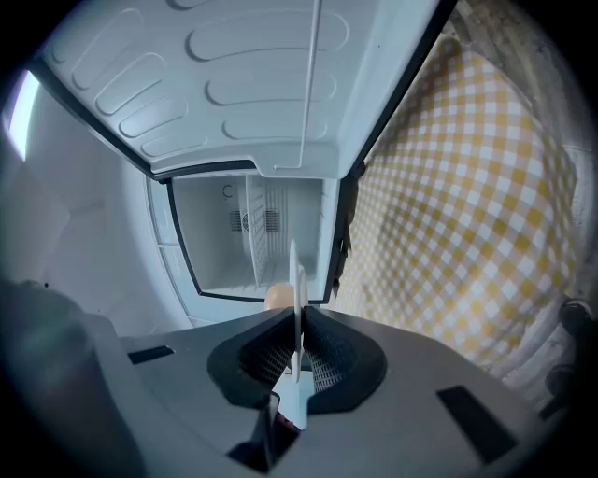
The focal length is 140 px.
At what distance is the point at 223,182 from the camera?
18.56 inches

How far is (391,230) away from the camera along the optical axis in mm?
187

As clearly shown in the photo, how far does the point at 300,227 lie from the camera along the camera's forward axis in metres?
0.551

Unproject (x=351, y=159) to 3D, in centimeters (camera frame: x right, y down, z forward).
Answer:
(6.6, -10.0, 15.9)

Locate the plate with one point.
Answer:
[293,279]

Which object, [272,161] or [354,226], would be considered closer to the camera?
[272,161]

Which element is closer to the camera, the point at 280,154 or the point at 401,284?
the point at 401,284

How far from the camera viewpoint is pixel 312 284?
0.477 metres

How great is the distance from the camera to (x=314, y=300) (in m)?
0.428

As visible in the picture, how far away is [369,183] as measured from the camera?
0.807 feet

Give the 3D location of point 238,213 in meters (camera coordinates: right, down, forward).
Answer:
(-0.238, -0.098, 0.527)

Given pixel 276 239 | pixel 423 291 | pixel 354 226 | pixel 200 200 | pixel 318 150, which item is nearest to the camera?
pixel 423 291

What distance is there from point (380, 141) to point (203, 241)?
1.778 ft

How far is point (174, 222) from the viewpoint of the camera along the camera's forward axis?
31.8 centimetres

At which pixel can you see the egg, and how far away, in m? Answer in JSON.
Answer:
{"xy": [276, 297], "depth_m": 0.136}

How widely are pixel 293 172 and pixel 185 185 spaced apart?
0.337m

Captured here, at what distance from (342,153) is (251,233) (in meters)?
0.297

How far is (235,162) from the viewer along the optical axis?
0.721ft

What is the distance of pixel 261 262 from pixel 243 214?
0.669ft
